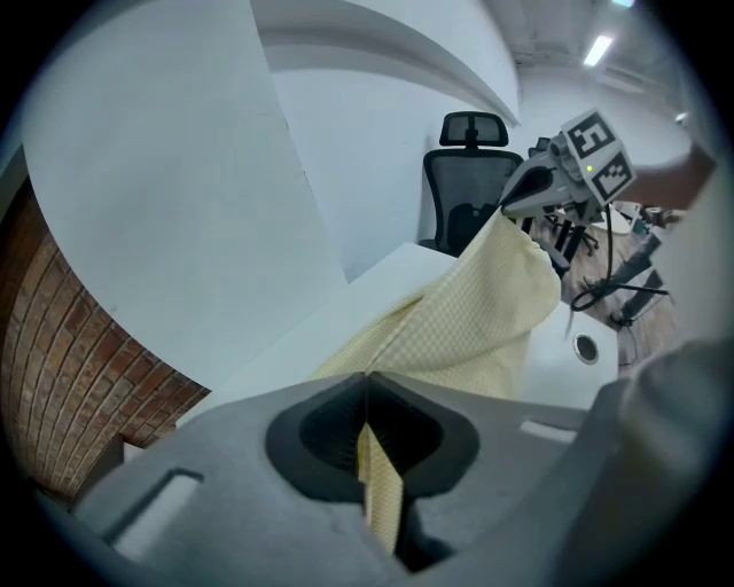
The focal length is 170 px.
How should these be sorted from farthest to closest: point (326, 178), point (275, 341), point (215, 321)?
point (326, 178) → point (275, 341) → point (215, 321)

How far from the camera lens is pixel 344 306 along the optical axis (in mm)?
388

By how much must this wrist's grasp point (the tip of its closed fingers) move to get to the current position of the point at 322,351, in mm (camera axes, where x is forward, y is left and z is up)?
(204, 89, -66)

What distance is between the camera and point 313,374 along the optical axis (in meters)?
0.280

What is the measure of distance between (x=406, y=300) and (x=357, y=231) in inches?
15.13

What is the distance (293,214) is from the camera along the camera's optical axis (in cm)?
28.1

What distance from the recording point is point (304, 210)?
0.291 meters

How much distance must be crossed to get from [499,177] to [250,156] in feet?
3.269

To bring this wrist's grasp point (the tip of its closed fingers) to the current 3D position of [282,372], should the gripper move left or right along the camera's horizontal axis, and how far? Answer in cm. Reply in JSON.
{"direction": "left", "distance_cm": 16.8}

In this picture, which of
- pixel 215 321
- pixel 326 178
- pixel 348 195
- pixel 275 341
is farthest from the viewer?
pixel 348 195

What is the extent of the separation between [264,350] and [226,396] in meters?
0.134

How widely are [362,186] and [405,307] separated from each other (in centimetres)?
47.1

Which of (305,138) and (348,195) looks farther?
(348,195)

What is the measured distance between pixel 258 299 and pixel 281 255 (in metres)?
0.096

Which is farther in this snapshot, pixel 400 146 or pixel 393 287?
pixel 400 146

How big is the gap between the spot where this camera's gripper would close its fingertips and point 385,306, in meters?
0.252

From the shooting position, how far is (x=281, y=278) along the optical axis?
0.312m

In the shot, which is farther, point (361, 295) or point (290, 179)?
point (361, 295)

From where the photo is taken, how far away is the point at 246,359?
1.034ft

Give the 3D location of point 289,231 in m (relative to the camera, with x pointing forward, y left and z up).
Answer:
(0.288, 0.137, 0.105)

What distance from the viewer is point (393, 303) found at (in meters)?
0.360

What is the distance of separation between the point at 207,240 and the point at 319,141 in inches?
16.26

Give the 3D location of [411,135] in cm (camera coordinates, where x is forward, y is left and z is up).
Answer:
(59.7, -20.2, 67.6)

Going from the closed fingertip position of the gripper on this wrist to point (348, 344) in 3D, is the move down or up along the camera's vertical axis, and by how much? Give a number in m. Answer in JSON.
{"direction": "down", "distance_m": 0.049}

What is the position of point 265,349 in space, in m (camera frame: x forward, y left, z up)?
(0.341, 0.221, -0.133)

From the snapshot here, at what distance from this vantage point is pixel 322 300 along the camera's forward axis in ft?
1.317

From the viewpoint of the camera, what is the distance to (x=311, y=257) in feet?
1.116
